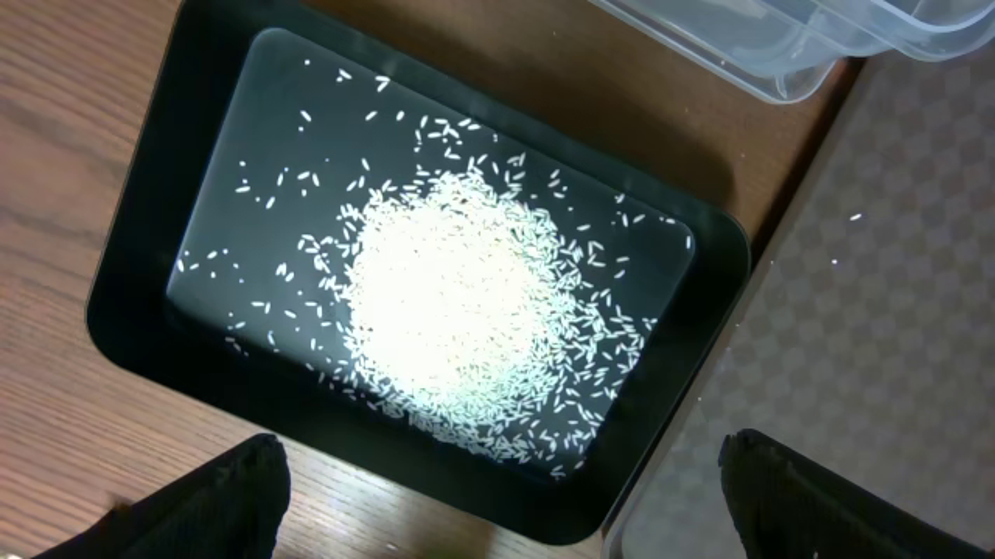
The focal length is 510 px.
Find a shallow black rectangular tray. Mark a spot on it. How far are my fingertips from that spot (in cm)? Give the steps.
Where the fingertips would meet: at (496, 459), depth ≈ 9.5 cm
Shallow black rectangular tray: at (554, 511), depth ≈ 27.8 cm
Ahead = object depth - fingertip depth = 27.8 - 9.5 = 18.3 cm
Right of the fingertips ≈ 3.0 cm
Down from the fingertips ≈ 9.4 cm
Straight-line distance = √(ahead² + right² + down²) = √(18.3² + 3.0² + 9.4²) = 20.8 cm
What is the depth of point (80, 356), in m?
0.281
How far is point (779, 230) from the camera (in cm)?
26.1
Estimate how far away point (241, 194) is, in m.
0.258
